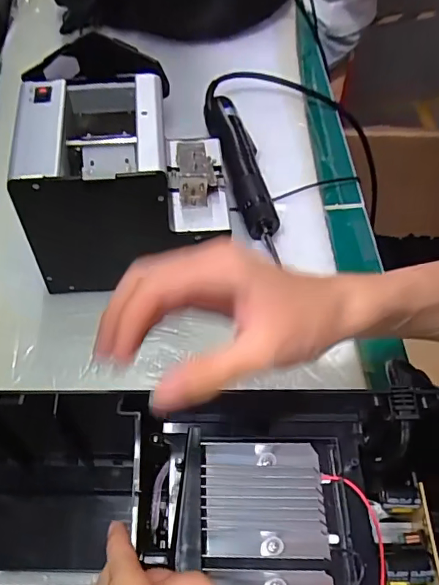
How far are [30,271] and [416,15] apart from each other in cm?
235.9

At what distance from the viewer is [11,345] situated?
44.8cm

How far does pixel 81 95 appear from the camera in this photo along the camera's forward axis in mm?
462

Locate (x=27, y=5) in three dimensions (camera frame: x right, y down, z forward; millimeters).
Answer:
(-307, -432, 828)

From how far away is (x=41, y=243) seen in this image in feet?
1.416

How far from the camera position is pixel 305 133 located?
63.8 cm

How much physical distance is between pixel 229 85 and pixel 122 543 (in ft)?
1.901

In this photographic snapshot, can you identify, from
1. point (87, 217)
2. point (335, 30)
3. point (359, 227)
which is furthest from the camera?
point (335, 30)

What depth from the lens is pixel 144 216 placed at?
1.388ft

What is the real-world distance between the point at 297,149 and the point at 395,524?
458 millimetres

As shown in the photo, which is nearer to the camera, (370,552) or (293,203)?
(370,552)

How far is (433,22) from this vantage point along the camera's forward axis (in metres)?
2.415

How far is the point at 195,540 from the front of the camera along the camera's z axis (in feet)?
0.783

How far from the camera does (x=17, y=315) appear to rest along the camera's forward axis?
0.471 m

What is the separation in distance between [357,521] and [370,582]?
3.4cm

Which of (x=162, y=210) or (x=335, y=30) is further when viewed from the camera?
(x=335, y=30)

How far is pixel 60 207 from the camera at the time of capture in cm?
40.3

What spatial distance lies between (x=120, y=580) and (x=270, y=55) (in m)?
0.736

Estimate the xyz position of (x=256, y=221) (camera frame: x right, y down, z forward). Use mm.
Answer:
(34, -66, 525)

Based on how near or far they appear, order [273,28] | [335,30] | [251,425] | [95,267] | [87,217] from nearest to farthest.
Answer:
[251,425] < [87,217] < [95,267] < [273,28] < [335,30]

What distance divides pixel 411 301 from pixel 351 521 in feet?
0.435

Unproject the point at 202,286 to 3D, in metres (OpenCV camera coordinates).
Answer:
(-0.010, 0.000, 0.237)

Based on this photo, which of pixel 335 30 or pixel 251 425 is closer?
pixel 251 425
